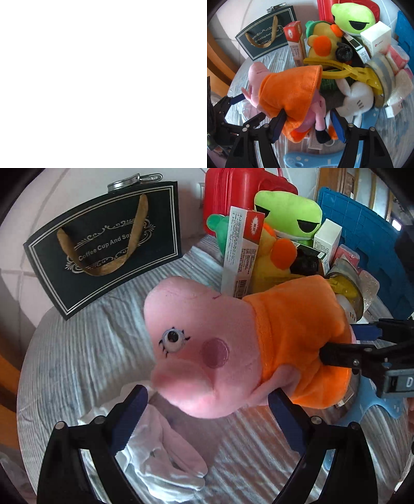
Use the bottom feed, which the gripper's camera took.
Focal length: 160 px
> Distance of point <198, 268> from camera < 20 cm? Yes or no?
No.
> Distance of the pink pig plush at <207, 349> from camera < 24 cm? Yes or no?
Yes.
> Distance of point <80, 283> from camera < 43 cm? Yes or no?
Yes.
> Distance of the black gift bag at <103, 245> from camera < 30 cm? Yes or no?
Yes.
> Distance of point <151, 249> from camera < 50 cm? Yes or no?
Yes.
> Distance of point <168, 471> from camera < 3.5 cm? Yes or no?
No.
